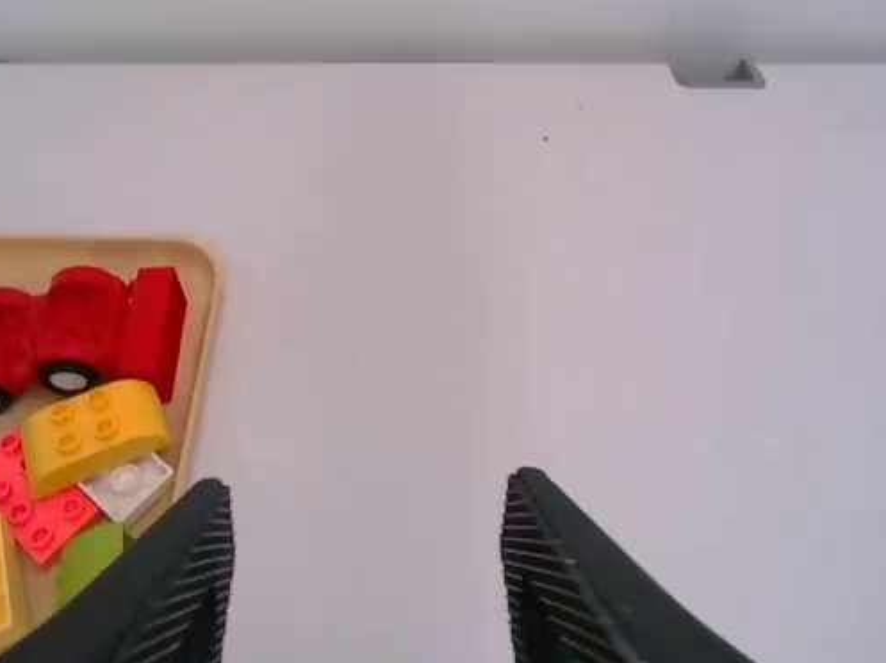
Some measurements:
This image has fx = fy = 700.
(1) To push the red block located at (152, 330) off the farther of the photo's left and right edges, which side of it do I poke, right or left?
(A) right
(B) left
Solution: (B) left
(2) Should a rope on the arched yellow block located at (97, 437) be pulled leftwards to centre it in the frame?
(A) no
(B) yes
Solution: (A) no
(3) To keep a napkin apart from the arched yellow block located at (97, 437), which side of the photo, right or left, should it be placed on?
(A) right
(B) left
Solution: (A) right
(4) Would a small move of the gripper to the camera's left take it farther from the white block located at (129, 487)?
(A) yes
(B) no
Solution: (B) no
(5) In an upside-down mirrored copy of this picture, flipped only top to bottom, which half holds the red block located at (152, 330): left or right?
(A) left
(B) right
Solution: (A) left
